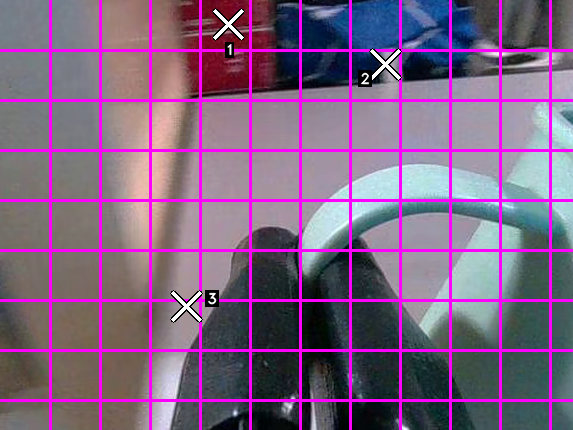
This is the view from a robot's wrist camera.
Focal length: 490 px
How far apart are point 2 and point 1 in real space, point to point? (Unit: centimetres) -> 27.7 cm
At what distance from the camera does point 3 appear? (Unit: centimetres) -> 32.7 cm
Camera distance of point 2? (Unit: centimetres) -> 82.7 cm
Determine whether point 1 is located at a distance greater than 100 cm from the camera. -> No
